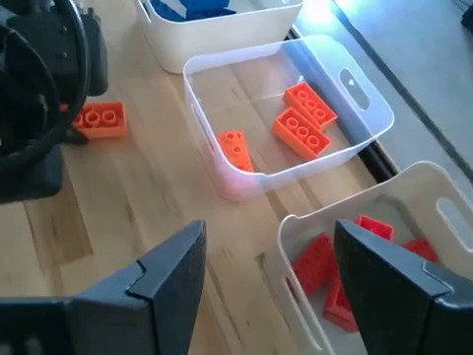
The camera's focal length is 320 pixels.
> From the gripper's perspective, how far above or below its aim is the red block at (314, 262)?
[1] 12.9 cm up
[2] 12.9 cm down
2
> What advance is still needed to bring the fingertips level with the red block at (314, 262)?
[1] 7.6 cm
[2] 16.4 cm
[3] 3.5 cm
2
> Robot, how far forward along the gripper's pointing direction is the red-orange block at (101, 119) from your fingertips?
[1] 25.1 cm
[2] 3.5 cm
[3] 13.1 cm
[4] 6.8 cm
1
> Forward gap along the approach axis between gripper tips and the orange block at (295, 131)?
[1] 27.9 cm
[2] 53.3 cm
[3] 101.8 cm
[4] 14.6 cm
1
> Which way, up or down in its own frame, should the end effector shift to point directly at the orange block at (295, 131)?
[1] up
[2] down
2
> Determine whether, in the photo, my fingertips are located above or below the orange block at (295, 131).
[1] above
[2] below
2
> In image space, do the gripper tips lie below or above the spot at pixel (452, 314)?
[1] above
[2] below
1
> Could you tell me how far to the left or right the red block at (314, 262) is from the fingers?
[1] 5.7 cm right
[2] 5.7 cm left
1
